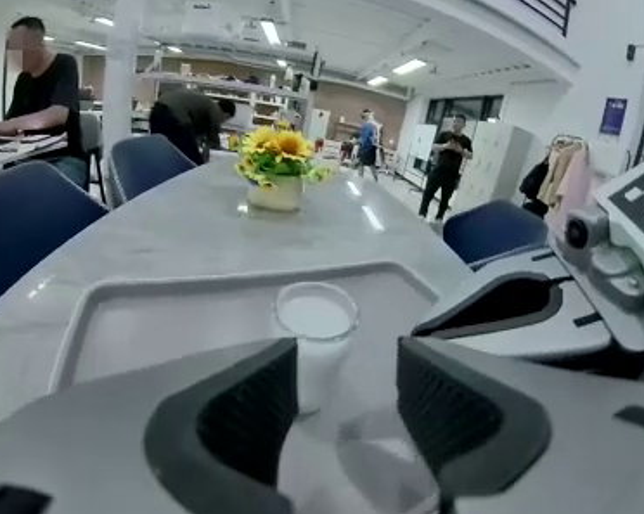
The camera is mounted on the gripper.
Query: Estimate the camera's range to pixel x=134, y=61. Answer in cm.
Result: 197.4 centimeters
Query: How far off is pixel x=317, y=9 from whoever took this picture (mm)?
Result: 2762 millimeters
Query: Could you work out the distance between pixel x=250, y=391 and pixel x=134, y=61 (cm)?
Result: 341.0 centimeters
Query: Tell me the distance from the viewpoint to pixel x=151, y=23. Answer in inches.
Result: 132.5 inches
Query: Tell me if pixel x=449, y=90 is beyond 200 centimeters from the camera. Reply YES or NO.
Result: YES
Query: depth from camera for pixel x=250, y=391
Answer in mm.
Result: 90 millimeters
